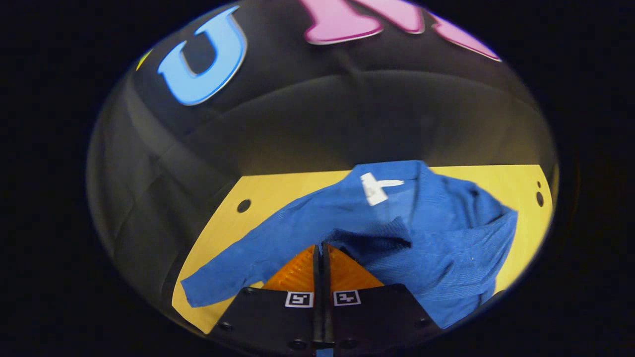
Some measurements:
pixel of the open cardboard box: not in the image
camera-to-yellow table at (278,188) distance: 45 cm
the surface at (455,173) depth: 27 cm
blue long-sleeved garment pixel: (446,238)
depth at the surface at (415,78): 16 cm
